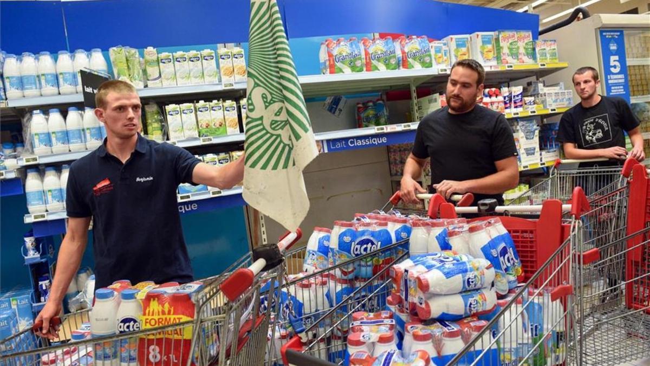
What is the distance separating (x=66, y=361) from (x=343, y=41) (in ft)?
9.43

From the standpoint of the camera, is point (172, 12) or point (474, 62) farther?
point (172, 12)

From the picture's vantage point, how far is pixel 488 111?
2.41m

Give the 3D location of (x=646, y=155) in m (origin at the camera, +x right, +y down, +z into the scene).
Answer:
(3.84, -0.33, 5.16)

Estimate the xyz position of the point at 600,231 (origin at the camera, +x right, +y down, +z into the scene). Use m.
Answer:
(1.47, 0.26, 2.31)

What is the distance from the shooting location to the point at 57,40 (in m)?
3.17

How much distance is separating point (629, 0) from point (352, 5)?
35.3 ft

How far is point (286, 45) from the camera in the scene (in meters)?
1.12

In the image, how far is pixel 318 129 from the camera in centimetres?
400

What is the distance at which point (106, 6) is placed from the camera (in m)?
3.27

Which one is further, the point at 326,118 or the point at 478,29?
the point at 478,29

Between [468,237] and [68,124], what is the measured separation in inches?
100

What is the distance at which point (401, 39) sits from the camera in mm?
3635

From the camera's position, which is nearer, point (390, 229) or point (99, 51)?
point (390, 229)

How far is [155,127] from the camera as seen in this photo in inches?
118

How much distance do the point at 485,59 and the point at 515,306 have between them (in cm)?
334

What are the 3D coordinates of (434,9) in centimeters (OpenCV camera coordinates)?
(112, -178, 443)

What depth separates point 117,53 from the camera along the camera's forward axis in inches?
114

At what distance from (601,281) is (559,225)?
872mm

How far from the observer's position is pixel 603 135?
3.36 m

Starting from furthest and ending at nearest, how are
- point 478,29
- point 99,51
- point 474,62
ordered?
1. point 478,29
2. point 99,51
3. point 474,62

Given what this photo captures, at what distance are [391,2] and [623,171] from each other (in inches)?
109

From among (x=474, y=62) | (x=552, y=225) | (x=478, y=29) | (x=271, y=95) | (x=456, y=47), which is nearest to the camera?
(x=271, y=95)
